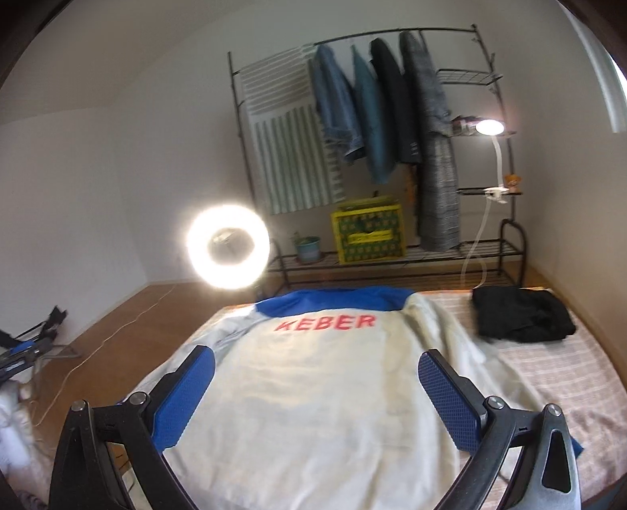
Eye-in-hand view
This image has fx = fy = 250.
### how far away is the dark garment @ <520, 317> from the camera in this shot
Around 42.4 centimeters

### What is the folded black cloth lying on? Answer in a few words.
the checked bedspread

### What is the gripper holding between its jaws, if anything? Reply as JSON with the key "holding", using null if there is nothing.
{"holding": null}

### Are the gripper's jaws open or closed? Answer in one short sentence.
The gripper's jaws are open.

